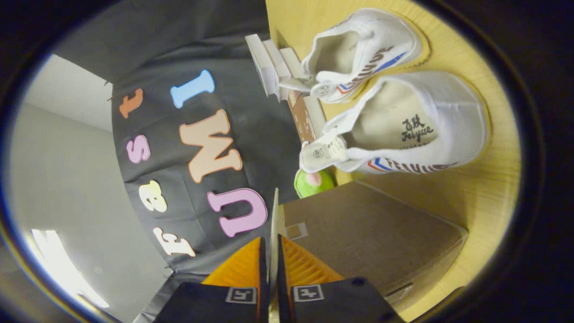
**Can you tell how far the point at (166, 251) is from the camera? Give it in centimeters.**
approx. 99.1cm

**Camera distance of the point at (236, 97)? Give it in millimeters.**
approx. 850mm

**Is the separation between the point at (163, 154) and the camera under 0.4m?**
nope

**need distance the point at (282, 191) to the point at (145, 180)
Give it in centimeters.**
approx. 94.7cm

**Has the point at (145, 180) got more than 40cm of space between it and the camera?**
yep

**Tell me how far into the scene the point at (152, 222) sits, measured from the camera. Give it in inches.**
approx. 37.5in

